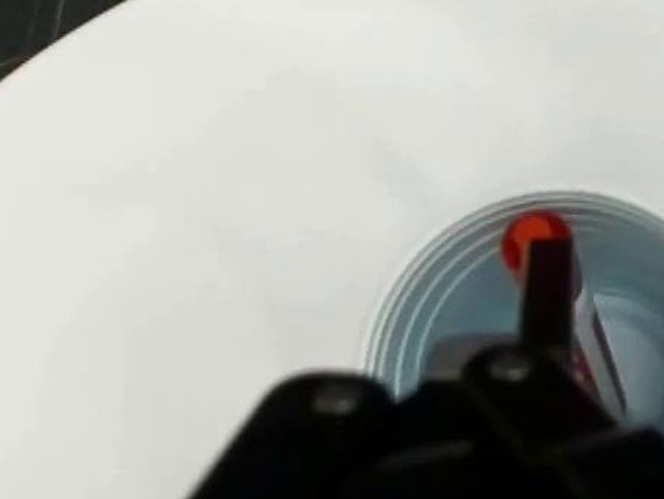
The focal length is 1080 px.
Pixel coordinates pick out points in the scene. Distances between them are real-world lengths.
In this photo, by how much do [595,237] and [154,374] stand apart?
0.206 m

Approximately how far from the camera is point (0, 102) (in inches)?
17.45

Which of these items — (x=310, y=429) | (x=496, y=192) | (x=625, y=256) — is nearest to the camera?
(x=310, y=429)

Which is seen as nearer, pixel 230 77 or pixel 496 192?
pixel 496 192

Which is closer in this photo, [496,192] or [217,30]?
[496,192]

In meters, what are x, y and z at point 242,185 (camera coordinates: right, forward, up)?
(-0.031, 0.409, 0.024)

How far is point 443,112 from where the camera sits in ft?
1.268

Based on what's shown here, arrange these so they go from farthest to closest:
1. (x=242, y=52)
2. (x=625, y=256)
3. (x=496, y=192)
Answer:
(x=242, y=52)
(x=496, y=192)
(x=625, y=256)

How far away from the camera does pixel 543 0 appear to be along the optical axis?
0.377m

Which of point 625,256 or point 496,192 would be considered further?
point 496,192

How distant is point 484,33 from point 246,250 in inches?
4.57

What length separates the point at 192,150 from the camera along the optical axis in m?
0.416

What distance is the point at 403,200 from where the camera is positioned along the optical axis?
1.276 ft

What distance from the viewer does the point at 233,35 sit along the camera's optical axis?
41.5cm

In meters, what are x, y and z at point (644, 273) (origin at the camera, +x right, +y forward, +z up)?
(0.078, 0.264, -0.007)

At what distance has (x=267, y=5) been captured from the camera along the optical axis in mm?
412

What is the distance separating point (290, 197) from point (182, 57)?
2.71 inches

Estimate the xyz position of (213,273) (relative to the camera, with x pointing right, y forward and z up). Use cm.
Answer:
(-4.1, 40.9, -0.8)

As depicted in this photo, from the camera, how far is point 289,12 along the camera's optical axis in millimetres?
409

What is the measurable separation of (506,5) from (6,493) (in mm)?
249

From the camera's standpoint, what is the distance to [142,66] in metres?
0.426

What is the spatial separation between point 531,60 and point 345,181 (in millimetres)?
80

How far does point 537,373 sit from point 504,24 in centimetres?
28.0
